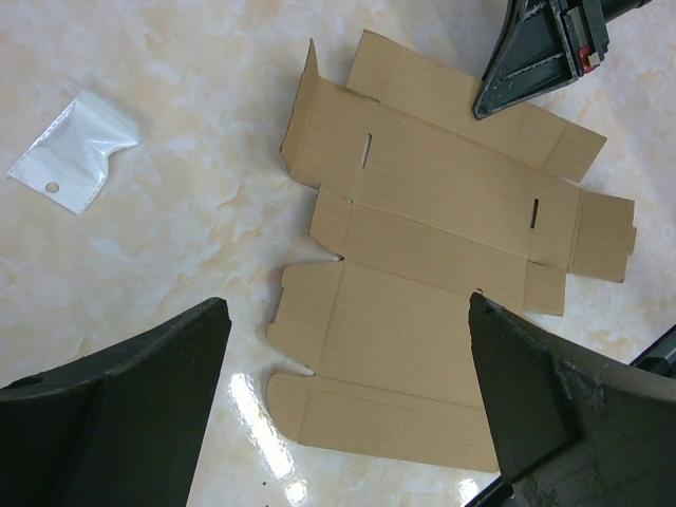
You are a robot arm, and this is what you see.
Question: Roughly where is the small white packet relative to the camera, in cm? Use x forward, y left, z up for the axes and give x, y, z.
Answer: (27.1, 18.5, 5.8)

